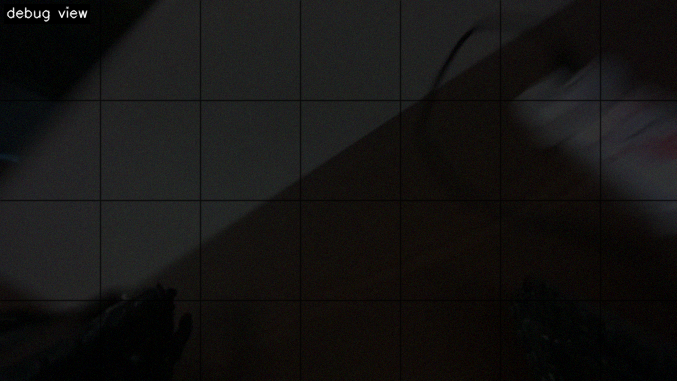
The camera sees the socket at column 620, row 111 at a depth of 0.263 m.
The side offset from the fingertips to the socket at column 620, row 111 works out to 0.220 m right.
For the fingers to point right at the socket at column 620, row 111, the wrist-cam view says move up.
